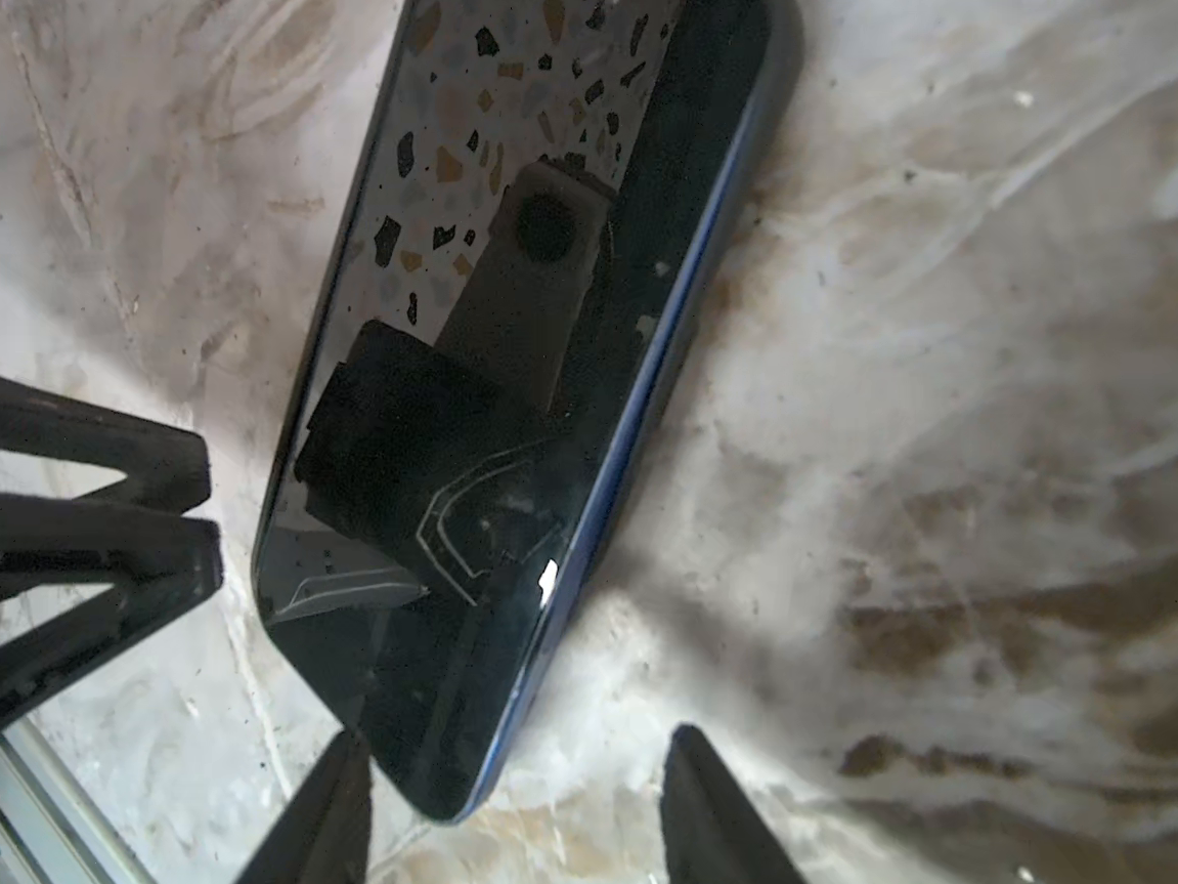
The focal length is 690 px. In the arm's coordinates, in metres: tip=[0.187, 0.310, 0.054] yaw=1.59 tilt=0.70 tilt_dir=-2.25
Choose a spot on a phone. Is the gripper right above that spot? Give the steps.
Phone: pixel (589, 76)
Spot straight below the gripper: (623, 658)
Offset right in the picture ≈ 0.001 m
Offset up in the picture ≈ 0.093 m
Picture right, in the arm's axes = (cos(yaw), sin(yaw)) = (cos(1.59), sin(1.59)) = (-0.019, 1.000)
Picture up, in the arm's axes = (-sin(yaw), cos(yaw)) = (-1.000, -0.019)
Move = offset right × picture right + offset up × picture up = 0.001 × (-0.019, 1.000) + 0.093 × (-1.000, -0.019) = (-0.093, -0.001) m
Goal = tip + move = (0.187, 0.310) + (-0.093, -0.001) = (0.094, 0.309) m
Length of the move = √((-0.093)² + (-0.001)²) = 0.093 m
Lined up (within 0.02 m)? 0.093 ≥ 0.02, so no
